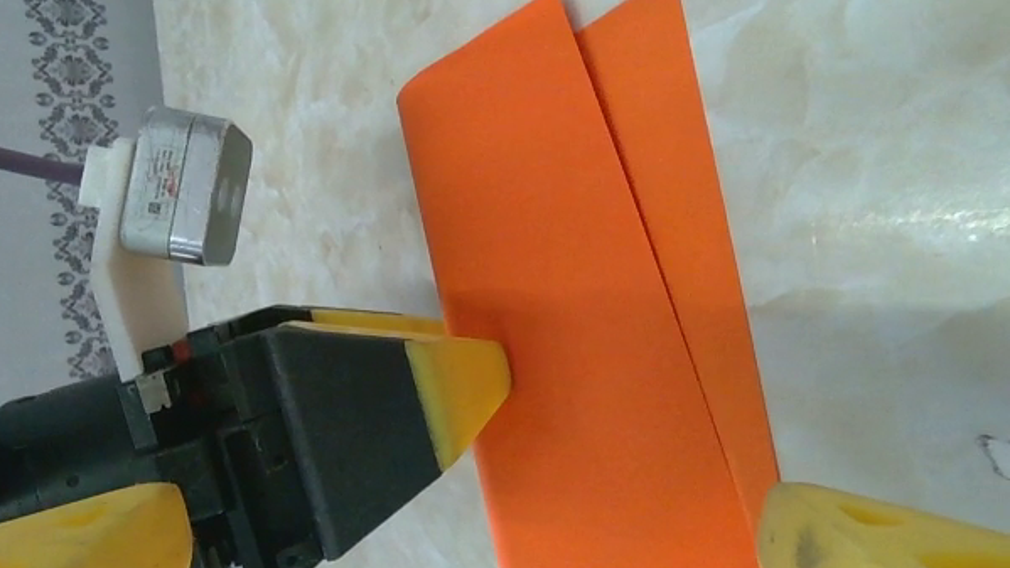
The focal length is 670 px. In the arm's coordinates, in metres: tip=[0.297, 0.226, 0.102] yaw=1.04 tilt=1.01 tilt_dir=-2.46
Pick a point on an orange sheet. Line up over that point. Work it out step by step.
Orange sheet: at (626, 550)
Spot straight below the gripper: (821, 393)
Offset right in the image ~ -0.045 m
Offset up in the image ~ -0.057 m
Image right, in the arm's axes = (cos(yaw), sin(yaw)) = (cos(1.04), sin(1.04)) = (0.506, 0.862)
Image up, in the arm's axes = (-sin(yaw), cos(yaw)) = (-0.862, 0.506)
Move = offset right * image right + offset up * image up = -0.045 * (0.506, 0.862) + (-0.057) * (-0.862, 0.506) = (0.026, -0.068) m
Target = tip + move = (0.297, 0.226) + (0.026, -0.068) = (0.323, 0.158) m
Length of the move = sqrt(0.026**2 + (-0.068)**2) = 0.073 m
Already lined up (within 0.02 m)? 0.073 >= 0.02, so no
